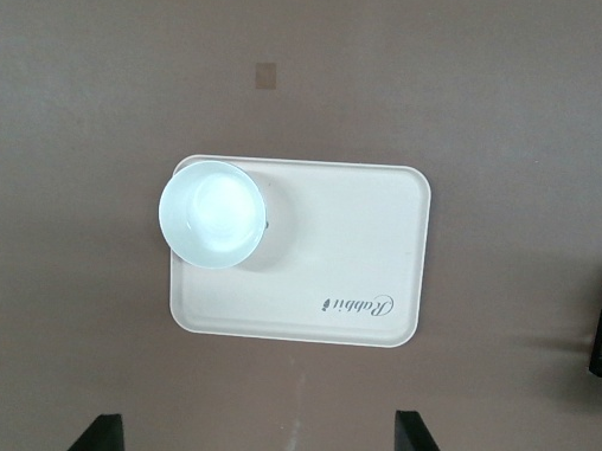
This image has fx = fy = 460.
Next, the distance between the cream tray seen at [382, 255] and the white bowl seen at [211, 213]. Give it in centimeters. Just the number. 21.0
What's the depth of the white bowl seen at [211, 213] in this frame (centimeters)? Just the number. 54.2
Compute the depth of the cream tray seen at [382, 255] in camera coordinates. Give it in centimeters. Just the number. 55.6
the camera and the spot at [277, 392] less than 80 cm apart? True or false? True
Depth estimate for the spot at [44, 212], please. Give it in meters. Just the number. 0.574
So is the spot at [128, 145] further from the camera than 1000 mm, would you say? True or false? False
